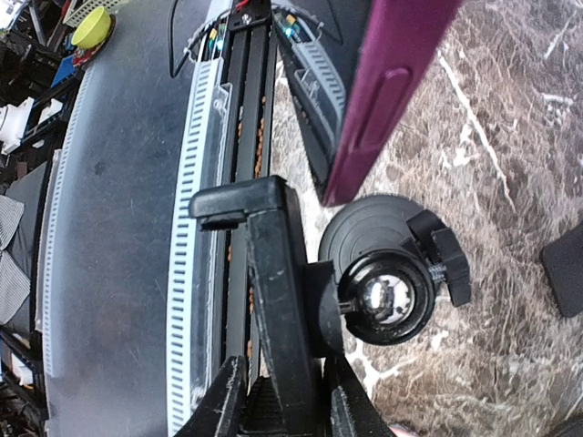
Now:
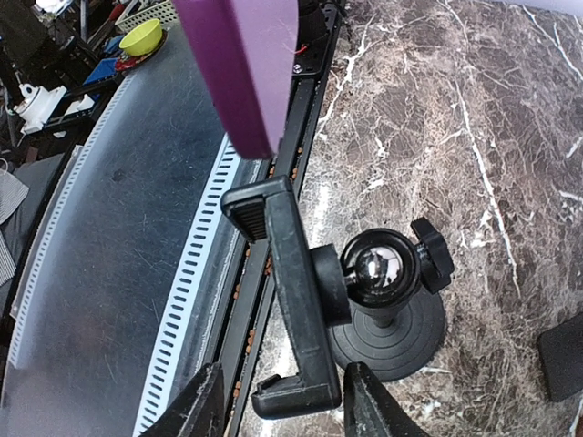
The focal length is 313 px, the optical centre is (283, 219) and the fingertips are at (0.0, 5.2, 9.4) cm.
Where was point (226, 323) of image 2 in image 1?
[226, 287]
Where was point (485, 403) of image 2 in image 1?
[495, 326]
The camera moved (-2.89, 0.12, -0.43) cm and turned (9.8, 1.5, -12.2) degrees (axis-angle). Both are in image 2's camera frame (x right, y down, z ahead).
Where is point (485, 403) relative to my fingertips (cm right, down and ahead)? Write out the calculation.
Same point in image 1: (495, 326)
Lens distortion: too large to triangulate
Depth by eye ≈ 20.2 cm
Right of the camera ≈ 17.9 cm
Down from the camera ≈ 16.2 cm
Offset = (right, down, depth) - fingertips = (17.9, 16.2, 20.2) - (0.0, 5.2, 9.4) = (17.9, 11.0, 10.8) cm
Is that point where the fingertips would close? no
